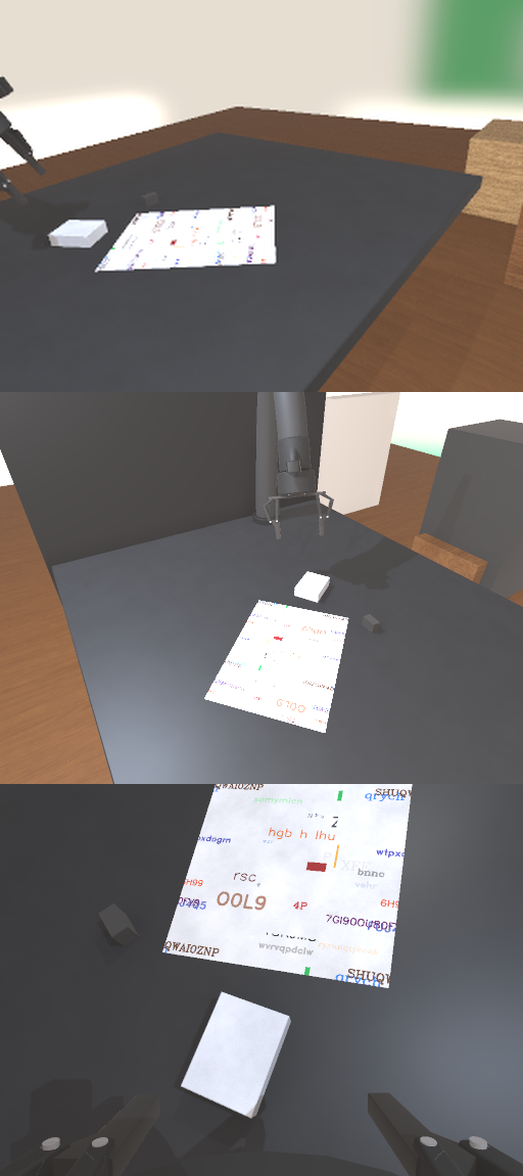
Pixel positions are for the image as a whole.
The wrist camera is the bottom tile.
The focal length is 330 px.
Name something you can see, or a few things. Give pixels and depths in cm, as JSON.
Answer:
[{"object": "block", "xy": [119, 925], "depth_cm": 30.6}, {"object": "box", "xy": [237, 1053], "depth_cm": 25.1}]

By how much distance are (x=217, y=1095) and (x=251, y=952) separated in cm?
12.8

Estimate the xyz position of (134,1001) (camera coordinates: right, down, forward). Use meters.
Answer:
(-0.119, 0.020, 0.305)

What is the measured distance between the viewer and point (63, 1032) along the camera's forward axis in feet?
1.00

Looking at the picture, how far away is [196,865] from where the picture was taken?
1.117 ft

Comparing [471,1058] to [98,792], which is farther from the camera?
[98,792]

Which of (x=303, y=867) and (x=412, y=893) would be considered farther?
(x=303, y=867)

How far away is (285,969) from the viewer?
0.957ft

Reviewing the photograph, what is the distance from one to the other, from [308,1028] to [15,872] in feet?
1.24

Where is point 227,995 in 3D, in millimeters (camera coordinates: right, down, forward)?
(-28, 13, 266)

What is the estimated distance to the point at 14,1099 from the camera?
0.29m

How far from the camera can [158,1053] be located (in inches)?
11.28

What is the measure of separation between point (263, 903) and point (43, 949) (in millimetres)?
234

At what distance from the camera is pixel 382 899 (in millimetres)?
298

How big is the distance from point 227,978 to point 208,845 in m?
0.15

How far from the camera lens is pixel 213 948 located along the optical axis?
30.9 cm

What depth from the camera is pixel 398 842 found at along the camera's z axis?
1.026 ft
